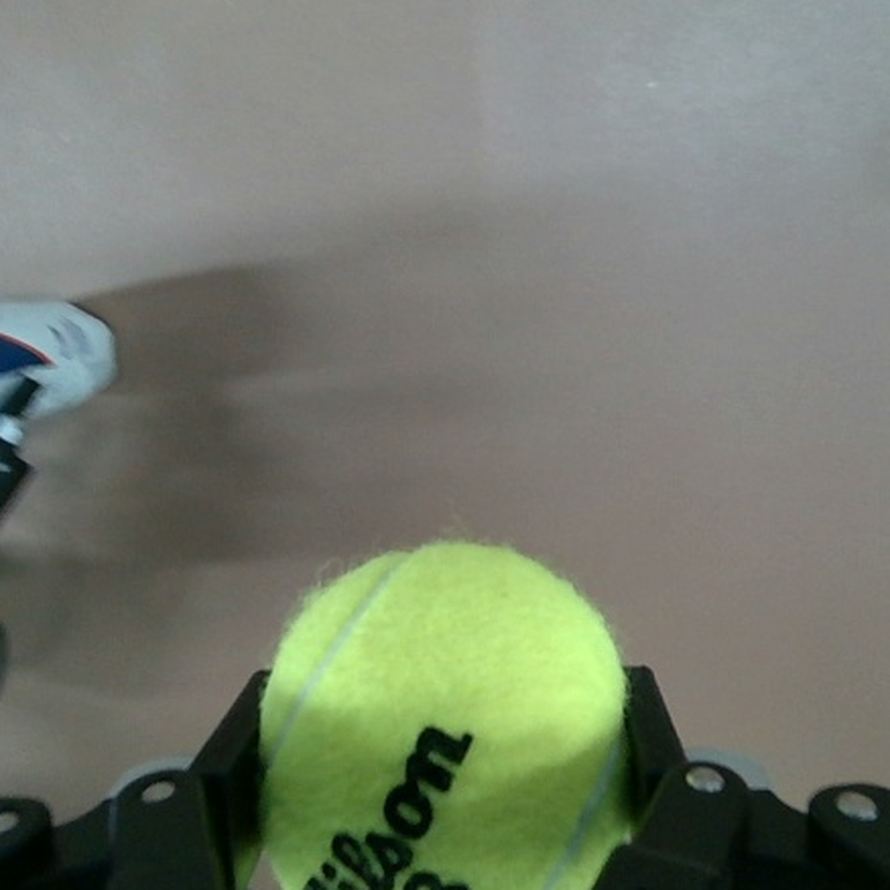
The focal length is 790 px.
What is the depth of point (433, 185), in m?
0.524
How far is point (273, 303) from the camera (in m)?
0.559
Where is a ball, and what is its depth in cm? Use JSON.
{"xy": [443, 708], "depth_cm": 11.6}
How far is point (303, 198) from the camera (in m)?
0.534
